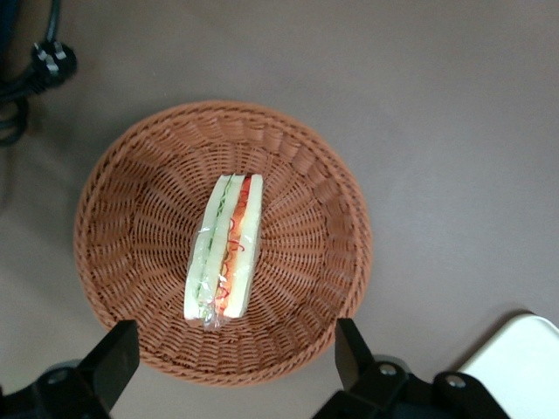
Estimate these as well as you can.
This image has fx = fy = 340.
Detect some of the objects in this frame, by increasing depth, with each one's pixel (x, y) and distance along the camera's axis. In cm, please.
wrapped sandwich: [224, 258], 28.6 cm
brown wicker basket: [140, 209], 36.5 cm
white plastic object: [519, 366], 42.0 cm

